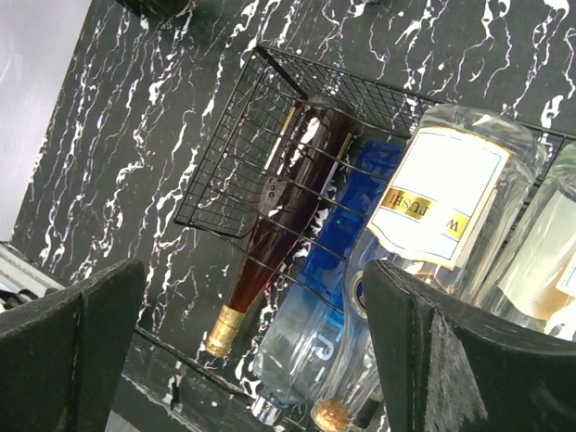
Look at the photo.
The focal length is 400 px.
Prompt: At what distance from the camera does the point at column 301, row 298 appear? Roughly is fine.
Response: 41 centimeters.

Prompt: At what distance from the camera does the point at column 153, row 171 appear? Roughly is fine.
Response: 63 centimeters.

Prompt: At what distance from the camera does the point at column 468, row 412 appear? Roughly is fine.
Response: 7 centimeters.

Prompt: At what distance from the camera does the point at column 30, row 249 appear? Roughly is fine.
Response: 73 centimeters.

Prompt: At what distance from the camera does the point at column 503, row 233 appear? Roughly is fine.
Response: 27 centimeters.

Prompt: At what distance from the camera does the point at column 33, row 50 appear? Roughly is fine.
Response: 75 centimeters.

